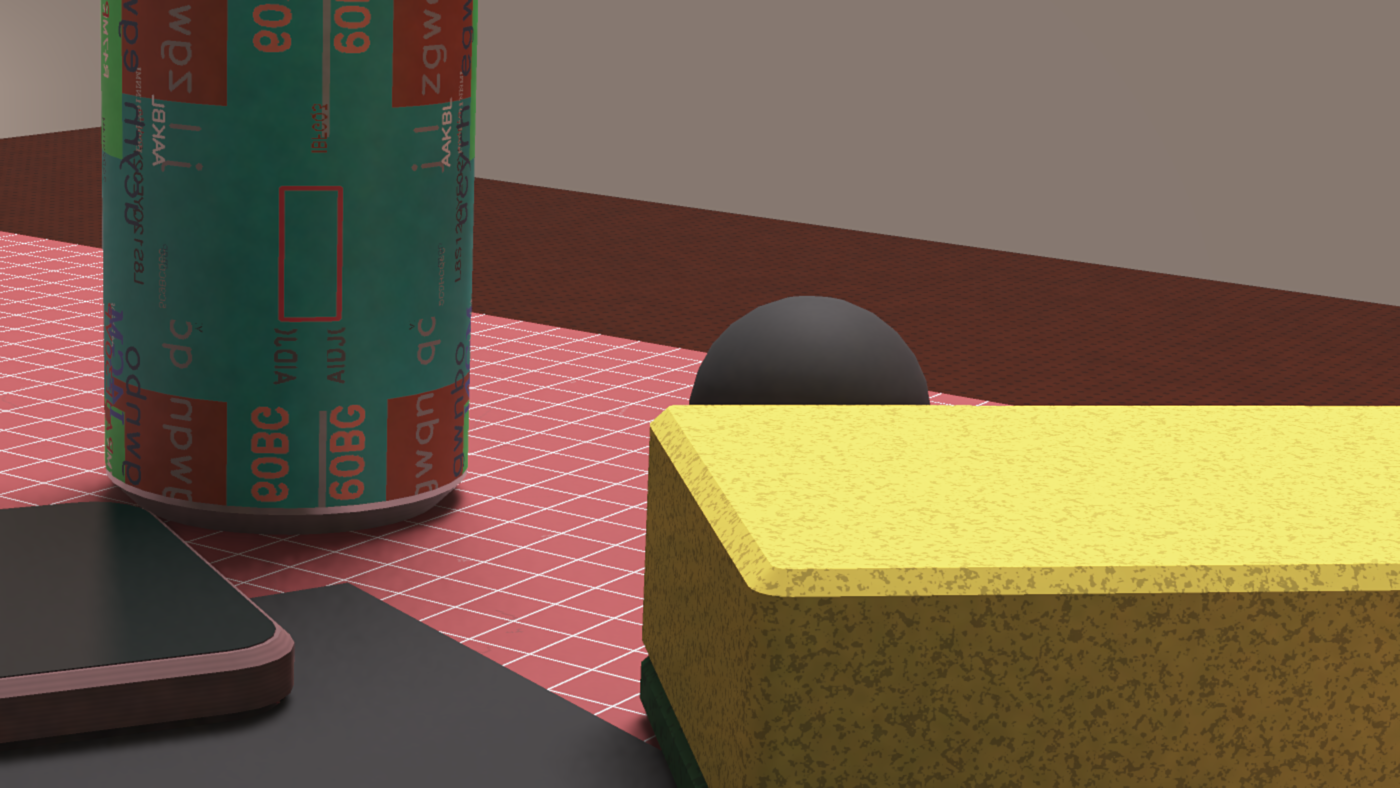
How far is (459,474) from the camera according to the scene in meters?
0.390

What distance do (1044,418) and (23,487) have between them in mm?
166

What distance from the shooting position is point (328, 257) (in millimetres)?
364

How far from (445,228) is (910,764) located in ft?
0.503

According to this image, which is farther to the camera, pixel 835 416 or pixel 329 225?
pixel 329 225

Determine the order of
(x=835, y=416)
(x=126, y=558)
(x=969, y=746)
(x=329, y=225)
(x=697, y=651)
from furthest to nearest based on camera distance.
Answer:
1. (x=329, y=225)
2. (x=126, y=558)
3. (x=835, y=416)
4. (x=697, y=651)
5. (x=969, y=746)

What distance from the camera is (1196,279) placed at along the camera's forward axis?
15.913 ft

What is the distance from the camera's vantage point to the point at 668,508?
0.287m

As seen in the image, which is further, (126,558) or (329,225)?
(329,225)

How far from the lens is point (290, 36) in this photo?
0.356 meters

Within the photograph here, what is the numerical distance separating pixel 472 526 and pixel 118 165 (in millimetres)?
71

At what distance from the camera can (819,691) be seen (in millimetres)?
242

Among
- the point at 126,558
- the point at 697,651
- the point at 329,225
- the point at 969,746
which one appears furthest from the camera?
the point at 329,225

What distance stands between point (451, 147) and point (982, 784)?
158mm

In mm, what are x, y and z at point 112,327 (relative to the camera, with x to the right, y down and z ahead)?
(-83, -9, 378)

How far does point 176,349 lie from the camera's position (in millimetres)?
368

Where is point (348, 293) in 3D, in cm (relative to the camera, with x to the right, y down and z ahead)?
(-4.8, -1.4, 36.6)

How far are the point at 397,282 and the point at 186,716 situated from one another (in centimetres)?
9.3

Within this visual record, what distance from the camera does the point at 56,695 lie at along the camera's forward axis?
0.286 m

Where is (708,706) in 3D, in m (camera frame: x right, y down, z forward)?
(0.001, 0.031, 0.263)

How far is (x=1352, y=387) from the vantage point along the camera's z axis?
400.6 centimetres

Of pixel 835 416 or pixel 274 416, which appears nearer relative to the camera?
pixel 835 416

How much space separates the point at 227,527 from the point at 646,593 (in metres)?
0.094
